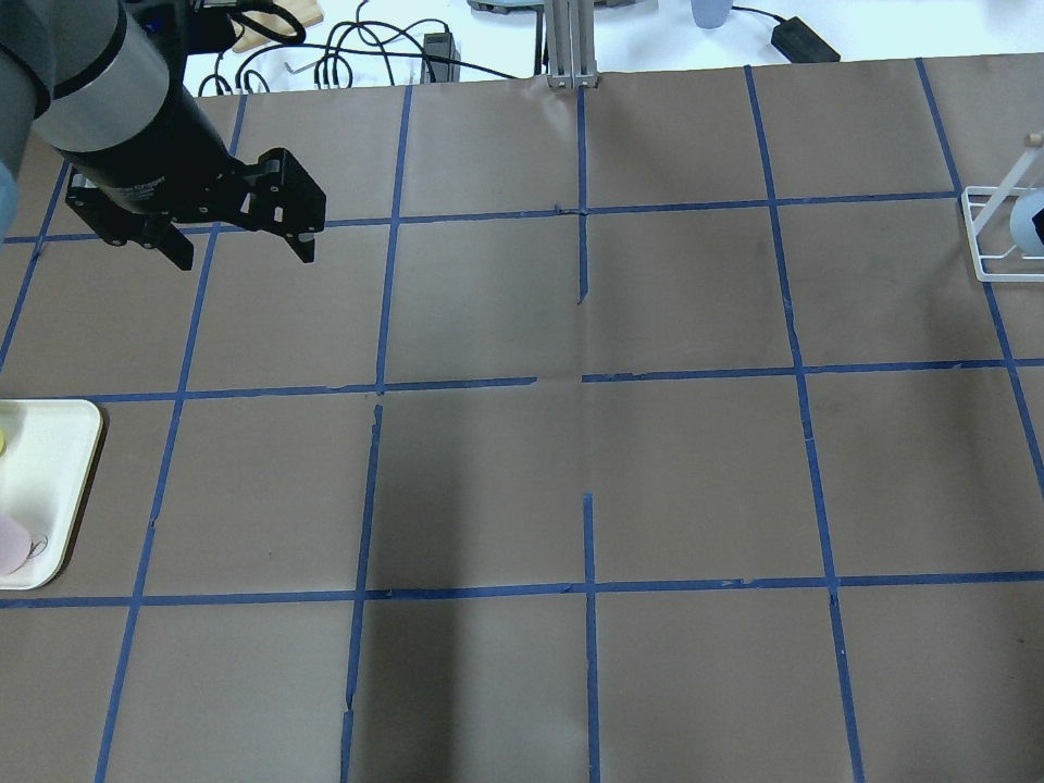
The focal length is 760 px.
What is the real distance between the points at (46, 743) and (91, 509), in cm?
23.8
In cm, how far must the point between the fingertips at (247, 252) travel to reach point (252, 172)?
11.2
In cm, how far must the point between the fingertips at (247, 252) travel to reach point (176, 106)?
16.8
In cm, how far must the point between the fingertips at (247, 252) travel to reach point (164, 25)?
16.9
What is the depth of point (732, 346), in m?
0.895
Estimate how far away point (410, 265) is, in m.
0.961
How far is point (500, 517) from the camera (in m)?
0.826
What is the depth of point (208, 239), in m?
0.993
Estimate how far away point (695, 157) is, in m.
1.006
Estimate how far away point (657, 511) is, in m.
0.813
